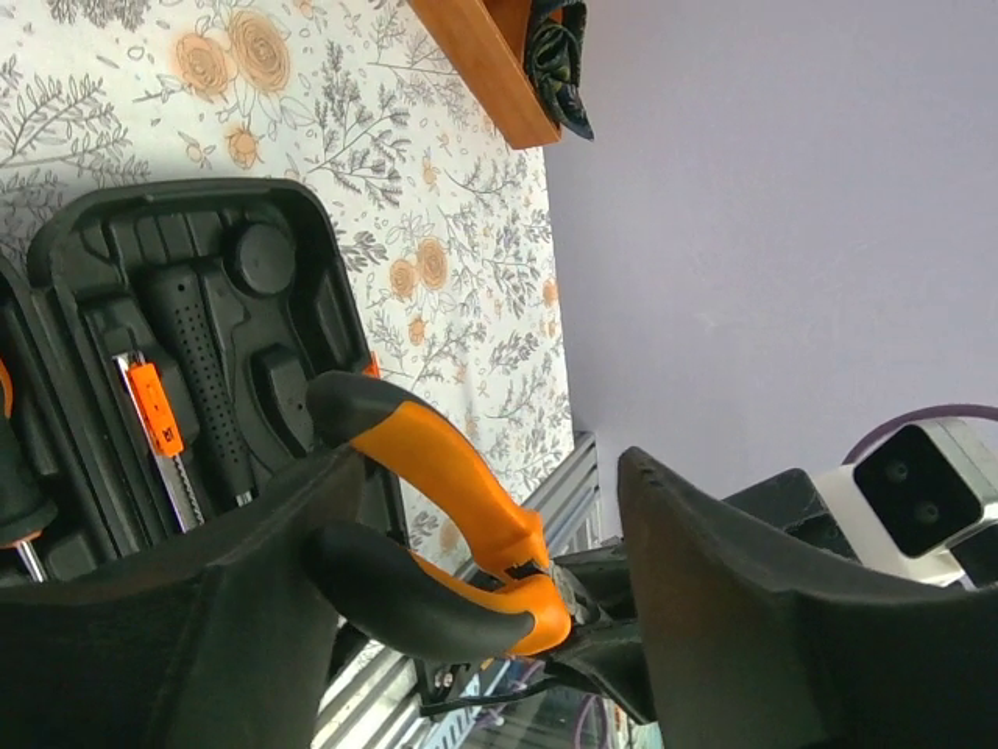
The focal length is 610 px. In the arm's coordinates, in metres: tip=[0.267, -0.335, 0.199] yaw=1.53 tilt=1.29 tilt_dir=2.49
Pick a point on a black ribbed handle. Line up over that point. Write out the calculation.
Black ribbed handle: pixel (211, 375)
Where the gripper would land: (467, 457)
Gap right in the image ≈ 0.048 m, after correcting for the viewing angle (in raw pixels, the point is left of the landing spot)
Gap up in the image ≈ 0.025 m
Image right, in the arm's axes = (cos(yaw), sin(yaw)) = (cos(1.53), sin(1.53)) = (0.041, 0.999)
Image up, in the arm's axes = (-sin(yaw), cos(yaw)) = (-0.999, 0.041)
Move = gap right * image right + gap up * image up = 0.048 * (0.041, 0.999) + 0.025 * (-0.999, 0.041) = (-0.023, 0.049) m
Target = tip + move = (0.267, -0.335) + (-0.023, 0.049) = (0.244, -0.286) m
Distance to move = sqrt((-0.023)^2 + 0.049^2) = 0.054 m
Lined up already (within 0.02 m)? 0.054 >= 0.02, so no
